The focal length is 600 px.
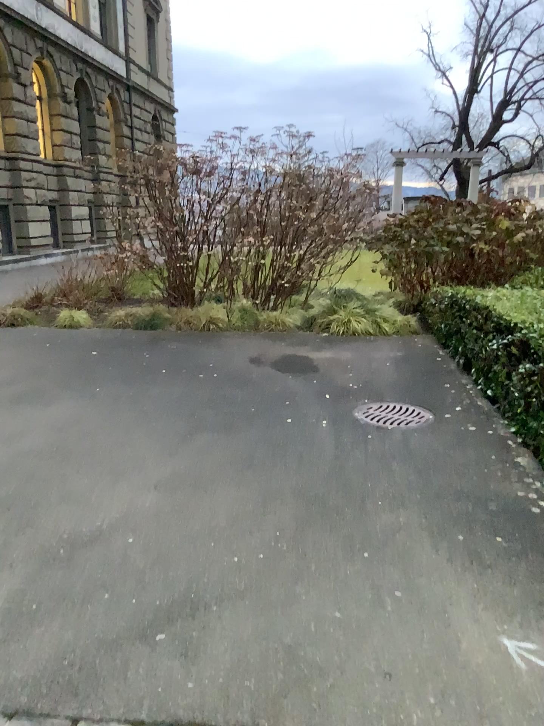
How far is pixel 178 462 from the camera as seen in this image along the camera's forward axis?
383cm

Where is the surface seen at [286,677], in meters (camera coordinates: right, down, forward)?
(0.05, 1.10, 2.05)

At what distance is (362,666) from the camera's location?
210 centimetres

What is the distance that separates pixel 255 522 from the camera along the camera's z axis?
311 centimetres

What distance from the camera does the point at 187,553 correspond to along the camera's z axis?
2809 mm

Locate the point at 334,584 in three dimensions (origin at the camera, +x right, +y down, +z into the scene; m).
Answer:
(0.27, 0.98, 2.57)

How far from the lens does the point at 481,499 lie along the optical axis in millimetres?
3354

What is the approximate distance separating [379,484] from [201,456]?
1.17m

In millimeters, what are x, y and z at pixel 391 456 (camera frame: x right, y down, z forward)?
(792, 669, 3971)

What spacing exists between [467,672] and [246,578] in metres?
0.96

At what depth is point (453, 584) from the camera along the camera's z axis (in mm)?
2568

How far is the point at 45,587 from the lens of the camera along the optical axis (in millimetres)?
2525

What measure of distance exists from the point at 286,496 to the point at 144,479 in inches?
33.7

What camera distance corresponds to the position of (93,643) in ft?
7.19

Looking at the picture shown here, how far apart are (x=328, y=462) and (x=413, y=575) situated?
1.30m

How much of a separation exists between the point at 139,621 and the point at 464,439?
107 inches

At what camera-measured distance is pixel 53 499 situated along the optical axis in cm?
330
